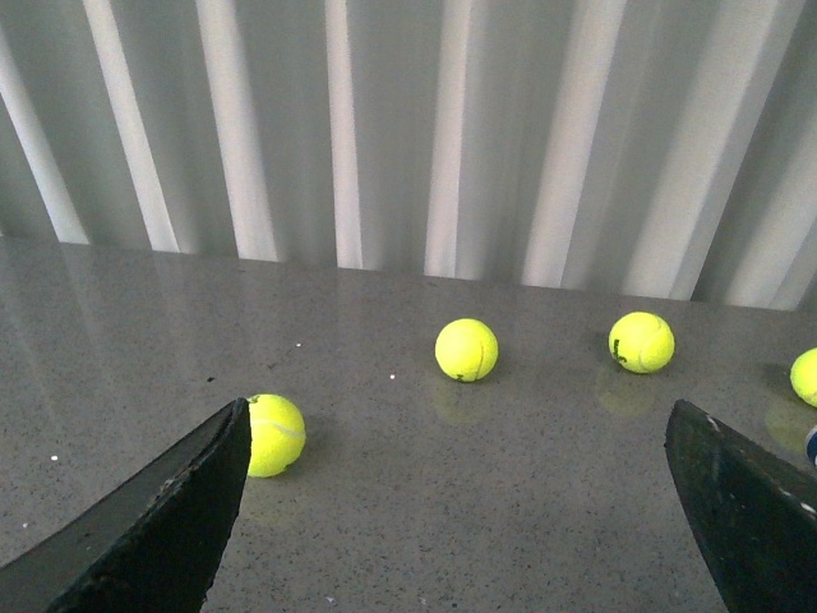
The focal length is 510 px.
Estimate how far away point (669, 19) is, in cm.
57.1
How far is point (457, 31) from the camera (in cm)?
58.4
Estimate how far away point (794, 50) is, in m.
0.573
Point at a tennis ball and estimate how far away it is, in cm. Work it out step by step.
Position in the image: (642, 341)
Endpoints: (619, 319), (664, 365)
Span in pixels = √((664 - 619)² + (365 - 319)²) = 64 px
True span ≈ 6.8 cm
Distance from the camera = focal length · true span / span in pixels = 510 · 6.8 / 64 = 54.2 cm
